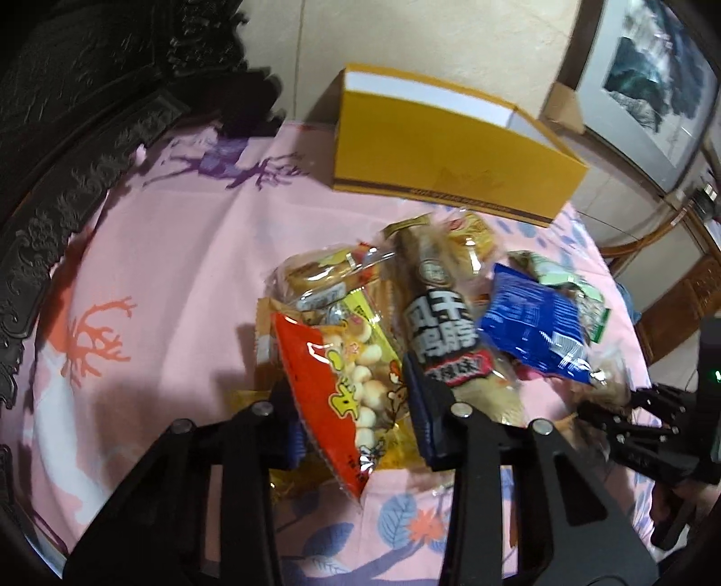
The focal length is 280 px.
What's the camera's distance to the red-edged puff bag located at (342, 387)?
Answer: 9.3 centimeters.
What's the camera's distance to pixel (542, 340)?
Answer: 14.5 centimeters.
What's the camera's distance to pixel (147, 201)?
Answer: 25.6 centimeters.
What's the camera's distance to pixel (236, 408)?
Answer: 15.2 centimeters.
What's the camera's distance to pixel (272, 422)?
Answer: 7.4 centimeters.
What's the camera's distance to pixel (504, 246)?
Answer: 29.4 centimeters.
